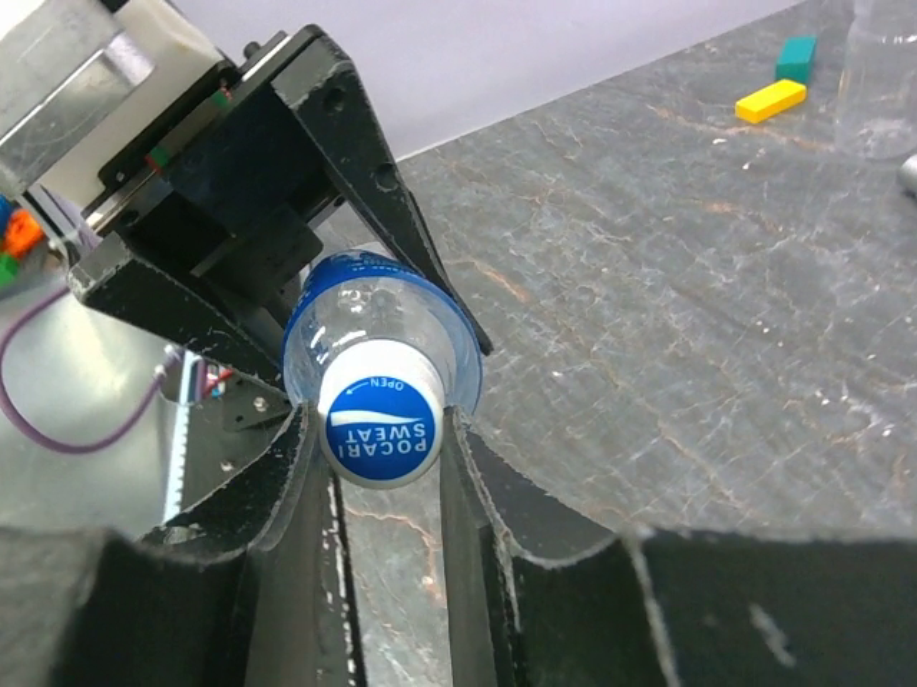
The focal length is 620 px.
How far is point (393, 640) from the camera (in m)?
0.329
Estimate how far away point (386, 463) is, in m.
0.139
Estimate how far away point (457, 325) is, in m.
0.181
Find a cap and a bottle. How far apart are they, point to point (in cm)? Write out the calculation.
Cap: pixel (380, 387), depth ≈ 13.6 cm
Bottle: pixel (903, 36), depth ≈ 40.0 cm
Offset in the image plane ≈ 39.6 cm
Depth offset = 40.0 - 13.6 = 26.4 cm
Total distance = sqrt(offset in the image plane^2 + depth offset^2) = sqrt(39.6^2 + 26.4^2) = 47.6 cm
